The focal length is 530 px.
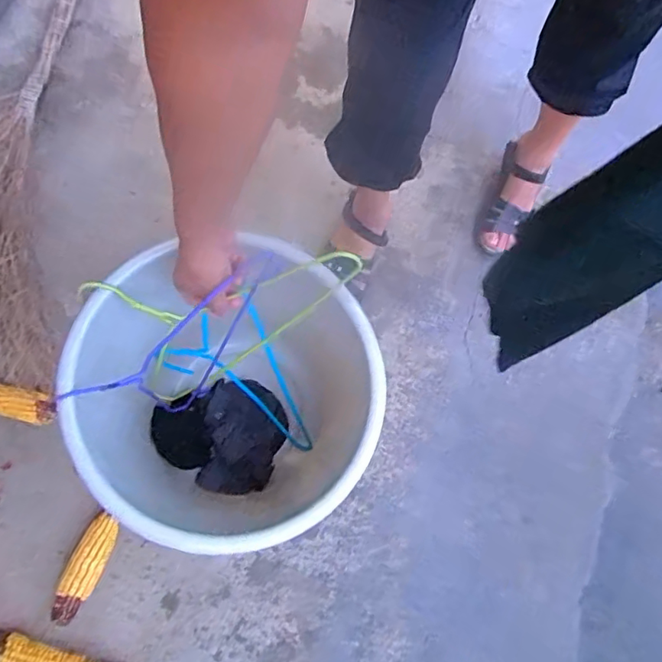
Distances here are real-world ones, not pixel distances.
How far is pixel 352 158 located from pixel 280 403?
1.304 feet

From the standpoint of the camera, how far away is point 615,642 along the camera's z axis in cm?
90.1

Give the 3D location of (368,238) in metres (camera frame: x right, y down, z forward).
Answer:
(0.065, -0.162, 0.923)

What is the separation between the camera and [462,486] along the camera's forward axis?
0.88 meters

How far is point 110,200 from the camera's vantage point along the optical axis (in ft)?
3.12

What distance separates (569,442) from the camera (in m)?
0.94

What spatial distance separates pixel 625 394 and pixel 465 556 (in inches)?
17.30

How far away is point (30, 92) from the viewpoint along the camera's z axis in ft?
3.07

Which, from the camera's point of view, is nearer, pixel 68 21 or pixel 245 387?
pixel 245 387

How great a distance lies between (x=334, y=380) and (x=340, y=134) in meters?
0.37

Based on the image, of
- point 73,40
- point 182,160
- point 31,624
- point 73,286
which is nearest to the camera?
point 182,160

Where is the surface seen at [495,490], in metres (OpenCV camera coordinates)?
(0.277, 0.268, 0.890)

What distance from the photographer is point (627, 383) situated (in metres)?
1.00

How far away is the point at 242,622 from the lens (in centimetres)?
78.7

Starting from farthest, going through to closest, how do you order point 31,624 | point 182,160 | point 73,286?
point 73,286
point 31,624
point 182,160

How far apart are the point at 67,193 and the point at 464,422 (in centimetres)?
79.1

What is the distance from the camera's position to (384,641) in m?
0.81

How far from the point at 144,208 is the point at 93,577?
2.033 ft

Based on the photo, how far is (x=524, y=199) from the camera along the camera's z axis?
3.232 feet

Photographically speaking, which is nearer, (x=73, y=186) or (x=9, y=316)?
(x=9, y=316)

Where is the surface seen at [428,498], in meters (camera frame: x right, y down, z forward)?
(0.159, 0.273, 0.867)

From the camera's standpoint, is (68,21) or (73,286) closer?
(73,286)

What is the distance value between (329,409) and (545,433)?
15.54 inches
